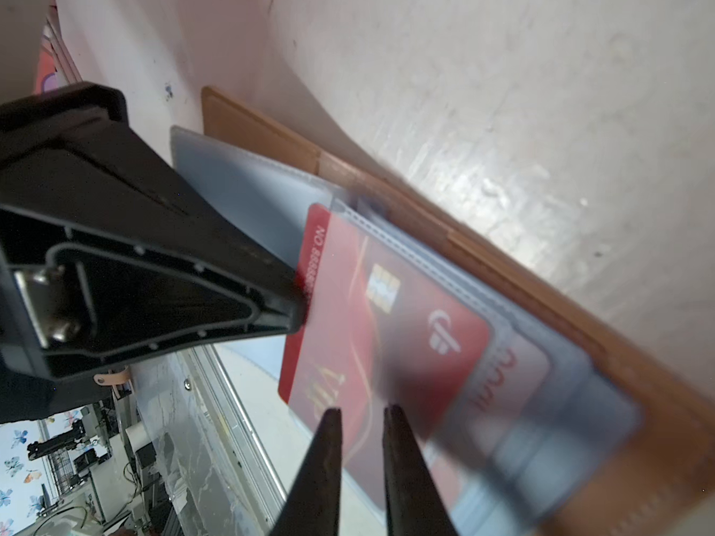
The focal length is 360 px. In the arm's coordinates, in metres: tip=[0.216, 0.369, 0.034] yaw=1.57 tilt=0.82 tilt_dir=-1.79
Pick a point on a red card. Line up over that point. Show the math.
Red card: pixel (370, 331)
Spot straight below the gripper: (383, 406)
Error right in the image ≈ -0.005 m
Error up in the image ≈ 0.021 m
Image right, in the arm's axes = (cos(yaw), sin(yaw)) = (cos(1.57), sin(1.57)) = (0.001, 1.000)
Image up, in the arm's axes = (-sin(yaw), cos(yaw)) = (-1.000, 0.001)
Move = error right · image right + error up · image up = -0.005 · (0.001, 1.000) + 0.021 · (-1.000, 0.001) = (-0.021, -0.005) m
Target = tip + move = (0.216, 0.369) + (-0.021, -0.005) = (0.195, 0.364) m
Distance to move = √((-0.021)² + (-0.005)²) = 0.022 m
Already lined up (within 0.02 m)? 0.022 ≥ 0.02, so no
